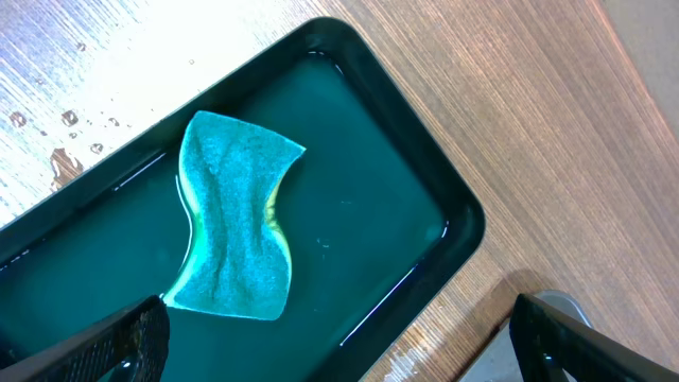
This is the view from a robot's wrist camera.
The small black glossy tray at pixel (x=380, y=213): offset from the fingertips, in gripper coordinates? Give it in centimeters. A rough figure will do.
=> right by 3, down by 6 and forward by 15
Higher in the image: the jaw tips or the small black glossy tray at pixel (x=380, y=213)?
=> the small black glossy tray at pixel (x=380, y=213)
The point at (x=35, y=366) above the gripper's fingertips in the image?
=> no
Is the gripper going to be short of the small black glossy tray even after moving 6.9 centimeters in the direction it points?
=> yes
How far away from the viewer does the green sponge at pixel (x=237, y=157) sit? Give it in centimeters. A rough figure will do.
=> 20
